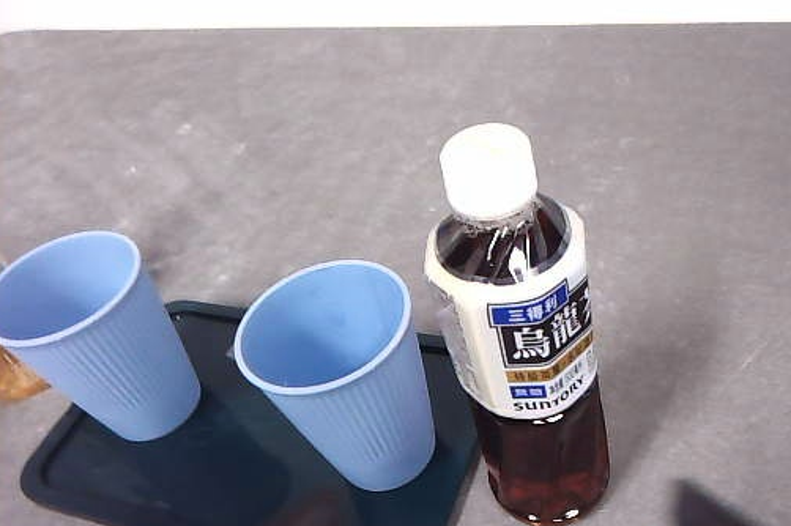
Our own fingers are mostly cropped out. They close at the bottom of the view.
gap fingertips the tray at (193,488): 33.2 cm
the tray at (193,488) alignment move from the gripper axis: left 17.4 cm and down 15.3 cm
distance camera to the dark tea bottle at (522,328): 25.9 cm
